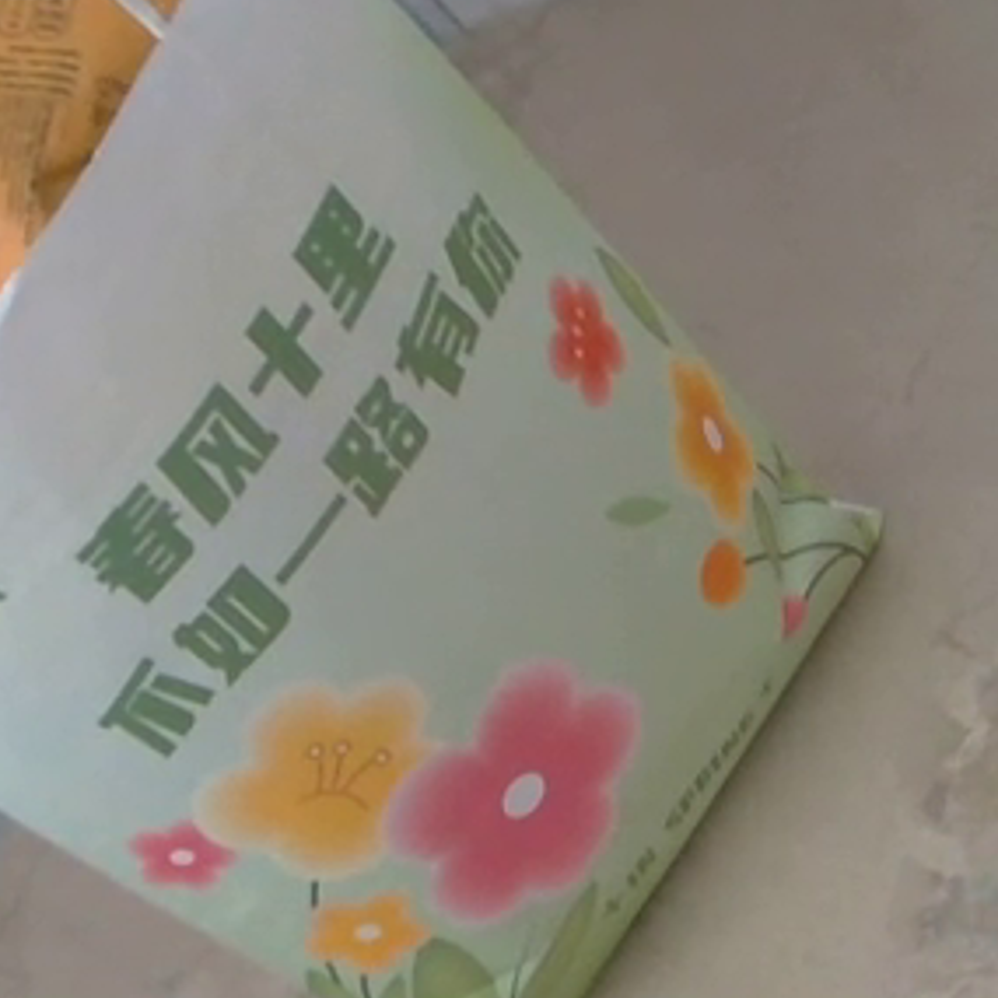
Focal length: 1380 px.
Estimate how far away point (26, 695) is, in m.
0.277
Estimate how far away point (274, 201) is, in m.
0.262
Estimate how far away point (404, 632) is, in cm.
30.4
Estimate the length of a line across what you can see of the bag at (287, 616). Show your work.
Actual size: about 18.6 cm
Edge pixels: (101, 869), (582, 218)
Apparent size = sqrt((582 - 101)^2 + (869 - 218)^2) = 809 px
